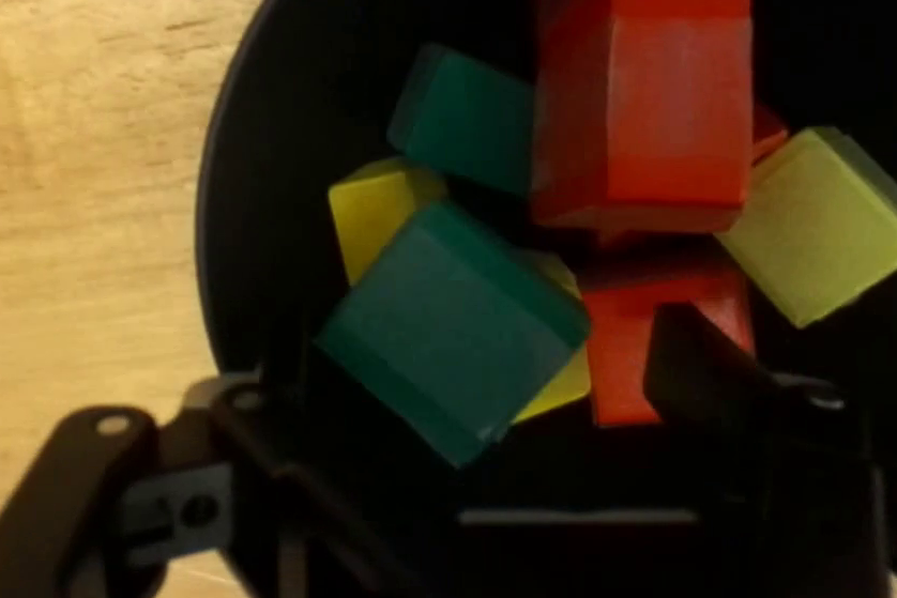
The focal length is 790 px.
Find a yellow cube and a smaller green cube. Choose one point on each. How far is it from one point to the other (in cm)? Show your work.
Yellow cube: at (826, 224), depth ≈ 16.5 cm
Smaller green cube: at (468, 121), depth ≈ 17.0 cm
Difference in the image plane ≈ 7.8 cm
Depth difference = 17.0 - 16.5 = 0.5 cm
Total distance = √(difference in the image plane² + depth difference²) = √(7.8² + 0.5²) = 7.8 cm
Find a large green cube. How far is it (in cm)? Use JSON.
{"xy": [455, 331], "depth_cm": 15.0}
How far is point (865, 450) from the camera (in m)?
0.107
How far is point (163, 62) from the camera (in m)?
0.209
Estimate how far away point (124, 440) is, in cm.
10.7
